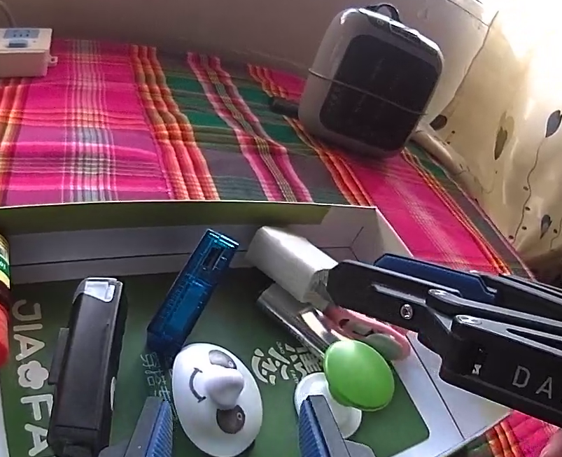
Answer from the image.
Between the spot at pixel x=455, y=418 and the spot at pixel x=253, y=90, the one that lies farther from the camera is the spot at pixel x=253, y=90.
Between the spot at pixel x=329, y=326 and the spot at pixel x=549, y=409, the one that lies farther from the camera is the spot at pixel x=329, y=326.
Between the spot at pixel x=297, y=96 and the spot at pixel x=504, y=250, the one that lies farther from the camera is the spot at pixel x=297, y=96.
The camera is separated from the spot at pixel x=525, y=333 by 4.3 inches.
